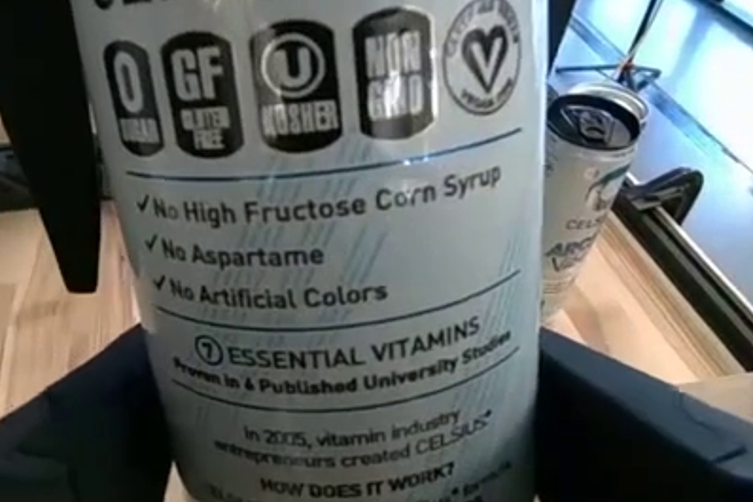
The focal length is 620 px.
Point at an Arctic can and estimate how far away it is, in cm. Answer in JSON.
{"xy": [313, 23], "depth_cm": 5.9}
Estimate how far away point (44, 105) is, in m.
0.077
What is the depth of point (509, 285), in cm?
7.4
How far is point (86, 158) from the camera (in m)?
0.080
